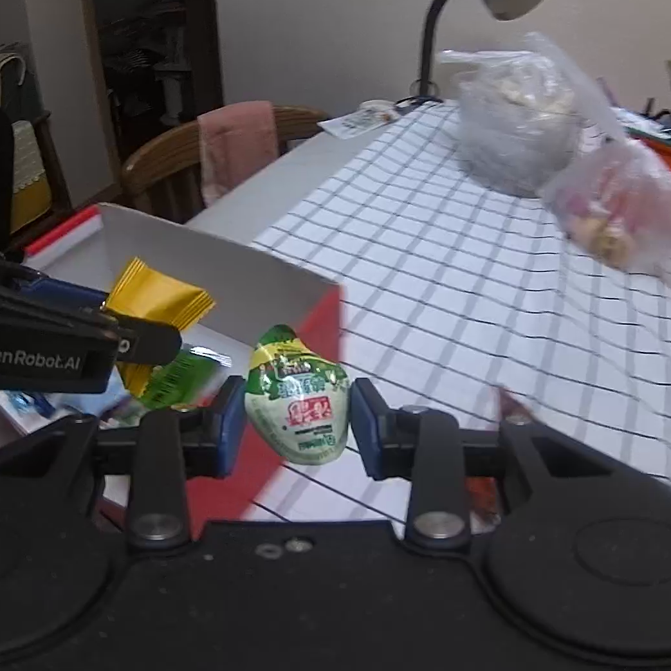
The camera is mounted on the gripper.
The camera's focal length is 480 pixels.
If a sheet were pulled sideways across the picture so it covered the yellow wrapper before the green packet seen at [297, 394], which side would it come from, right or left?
Left.

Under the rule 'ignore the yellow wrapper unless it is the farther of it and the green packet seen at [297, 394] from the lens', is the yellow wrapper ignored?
No.

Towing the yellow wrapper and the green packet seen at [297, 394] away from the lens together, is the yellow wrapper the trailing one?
No.

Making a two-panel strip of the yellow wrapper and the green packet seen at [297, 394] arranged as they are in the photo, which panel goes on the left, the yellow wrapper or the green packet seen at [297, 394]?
The yellow wrapper.

